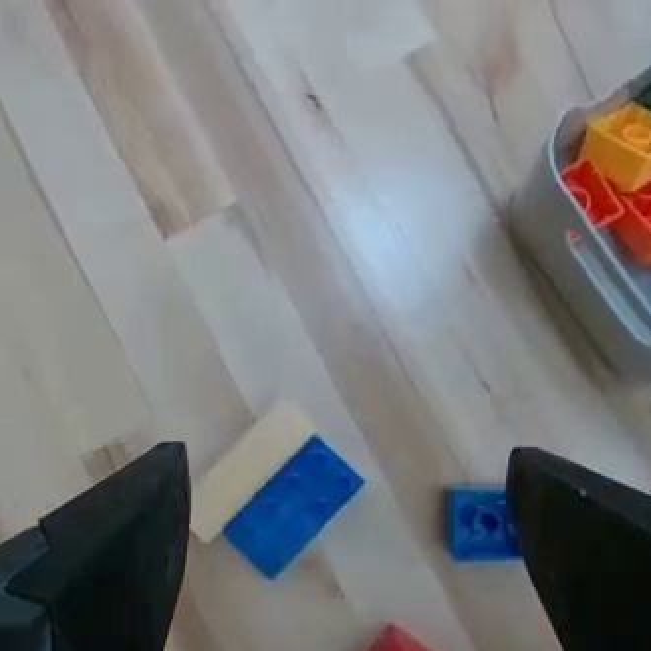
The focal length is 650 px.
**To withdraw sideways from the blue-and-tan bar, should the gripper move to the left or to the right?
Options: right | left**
right

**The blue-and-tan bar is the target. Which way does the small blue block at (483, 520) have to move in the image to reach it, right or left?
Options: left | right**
left

